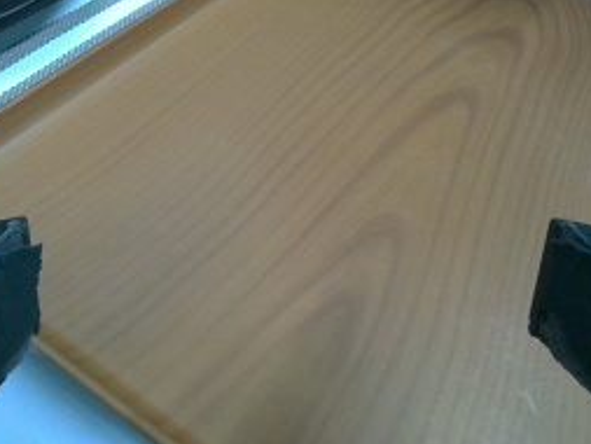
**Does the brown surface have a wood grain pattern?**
Yes, the brown surface shows a curved wood grain pattern.

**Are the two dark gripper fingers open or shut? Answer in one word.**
Open

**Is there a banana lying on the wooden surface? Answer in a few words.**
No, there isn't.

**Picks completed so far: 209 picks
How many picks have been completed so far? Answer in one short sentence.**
So far, 209 picks have been completed.

**I'm checking: point (31, 354) further than 30 cm from the camera? Answer yes or no.**
no

